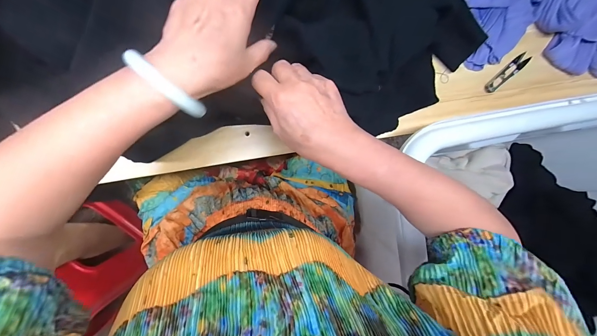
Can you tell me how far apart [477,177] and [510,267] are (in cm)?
56.9

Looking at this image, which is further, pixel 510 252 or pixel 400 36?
pixel 400 36

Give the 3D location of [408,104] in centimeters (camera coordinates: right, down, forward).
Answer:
(17.6, -10.3, 42.6)

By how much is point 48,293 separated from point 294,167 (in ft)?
1.491

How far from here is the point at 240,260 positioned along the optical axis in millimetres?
230

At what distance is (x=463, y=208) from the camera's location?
0.268 metres

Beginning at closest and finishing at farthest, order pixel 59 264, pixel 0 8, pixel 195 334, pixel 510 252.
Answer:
pixel 195 334
pixel 510 252
pixel 0 8
pixel 59 264

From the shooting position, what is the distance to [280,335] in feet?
0.600

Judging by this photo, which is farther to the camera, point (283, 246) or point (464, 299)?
point (283, 246)

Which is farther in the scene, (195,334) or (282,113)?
(282,113)

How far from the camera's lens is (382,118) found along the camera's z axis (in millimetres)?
415

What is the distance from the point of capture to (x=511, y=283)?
20.6cm

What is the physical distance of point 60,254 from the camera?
614mm

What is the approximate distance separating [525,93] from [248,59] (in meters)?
0.477

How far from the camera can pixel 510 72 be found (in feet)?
1.496

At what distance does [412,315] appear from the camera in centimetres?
19.8

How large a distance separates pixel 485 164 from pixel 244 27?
738 millimetres

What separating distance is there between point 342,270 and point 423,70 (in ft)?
1.169

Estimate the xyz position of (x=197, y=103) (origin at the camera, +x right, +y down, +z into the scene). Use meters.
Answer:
(-0.085, -0.055, 0.223)

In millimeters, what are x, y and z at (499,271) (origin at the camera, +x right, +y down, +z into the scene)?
(164, 84, 216)

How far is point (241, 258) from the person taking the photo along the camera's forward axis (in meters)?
0.232

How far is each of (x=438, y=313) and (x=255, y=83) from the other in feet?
0.829

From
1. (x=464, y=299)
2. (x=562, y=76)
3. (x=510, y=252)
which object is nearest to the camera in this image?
(x=464, y=299)
